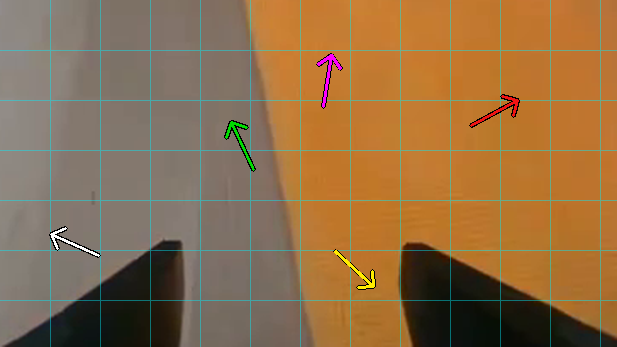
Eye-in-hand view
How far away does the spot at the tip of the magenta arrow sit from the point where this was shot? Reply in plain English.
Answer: Approximately 0.184 metres.
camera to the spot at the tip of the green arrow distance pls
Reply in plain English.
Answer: I'd estimate 0.176 metres.
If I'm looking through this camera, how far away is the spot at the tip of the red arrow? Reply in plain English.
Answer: The spot at the tip of the red arrow sits about 0.176 metres away.
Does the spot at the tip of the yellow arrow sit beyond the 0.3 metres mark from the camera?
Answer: no
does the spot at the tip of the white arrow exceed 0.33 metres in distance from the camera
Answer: no
